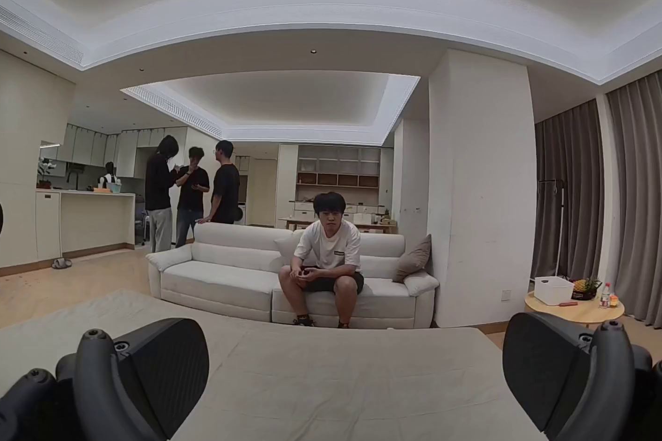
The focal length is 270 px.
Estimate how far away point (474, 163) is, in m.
1.90
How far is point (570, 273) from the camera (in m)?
2.55
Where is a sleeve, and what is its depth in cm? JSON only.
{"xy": [353, 248], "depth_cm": 187.6}
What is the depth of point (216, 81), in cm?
339.5
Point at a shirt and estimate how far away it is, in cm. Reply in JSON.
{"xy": [321, 251], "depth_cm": 199.9}
